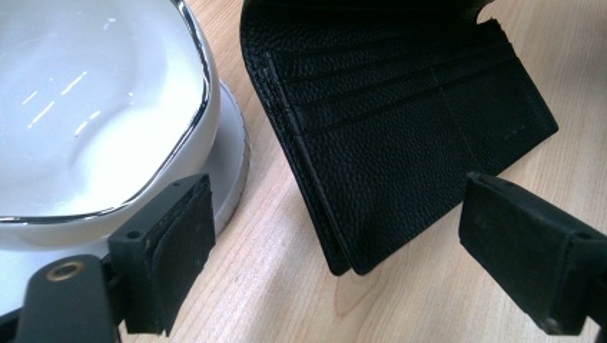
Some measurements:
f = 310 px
Compare the depth of the surface at [574, 26] and the surface at [139, 52]. Which is farther?
The surface at [574, 26] is more distant.
Give an estimate of the distance between the white bowl at pixel [86, 107] and the surface at [139, 52].
4.9 cm
Does the camera see the surface at [591, 303] from a shorter distance than the white bowl at pixel [86, 107]?
yes
Which is nearer to us in this shot, the surface at [352, 310] or the surface at [580, 325]?
the surface at [580, 325]
Estimate how far from the lens the surface at [318, 266] is.
The depth is 17.3 cm.
Tell me the distance between the surface at [591, 303] and the surface at [574, 26].
Roughly 28.1 cm.
